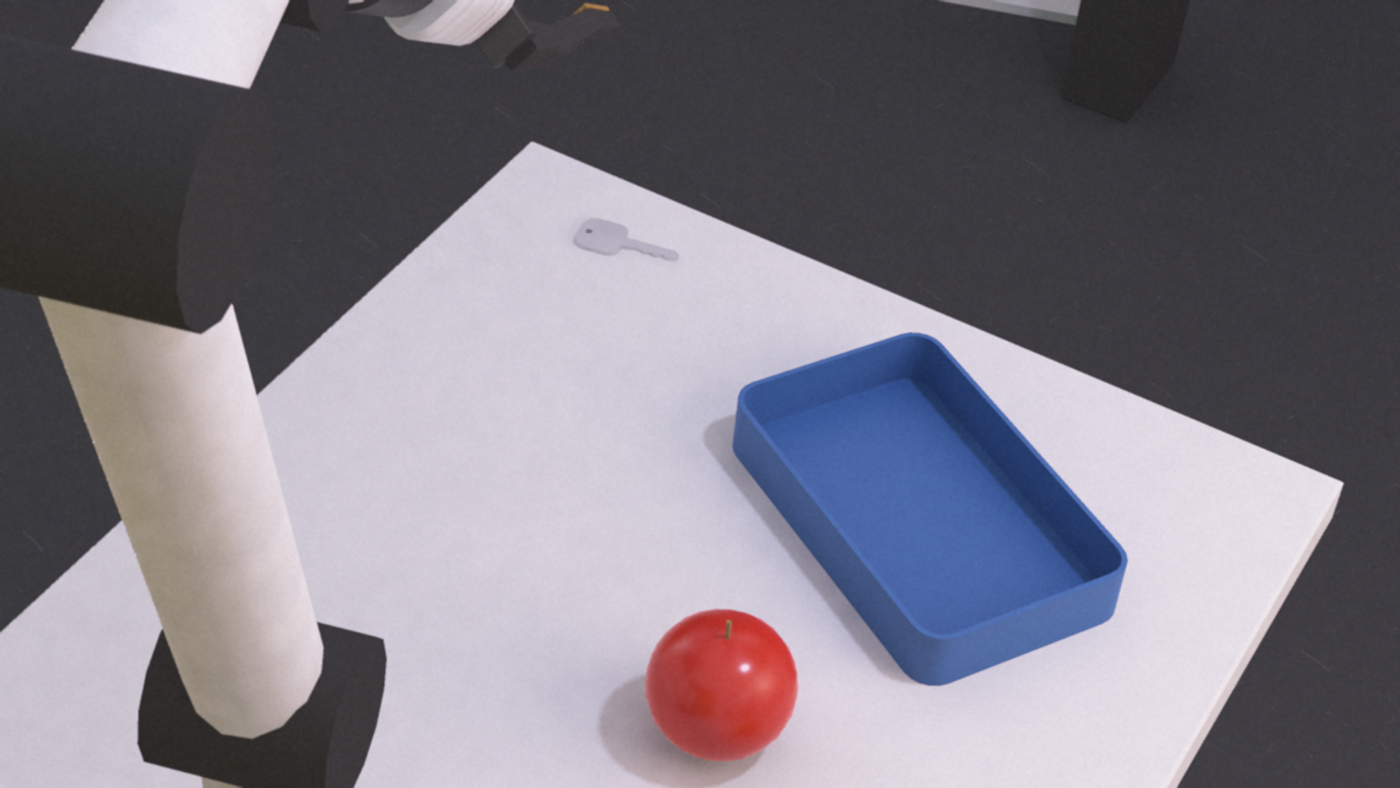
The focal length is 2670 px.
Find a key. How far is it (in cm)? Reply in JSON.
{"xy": [615, 240], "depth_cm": 150.5}
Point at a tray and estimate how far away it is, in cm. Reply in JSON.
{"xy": [927, 507], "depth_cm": 136.6}
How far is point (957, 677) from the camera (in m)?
1.283
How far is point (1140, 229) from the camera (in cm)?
253.4
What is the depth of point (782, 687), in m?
1.207
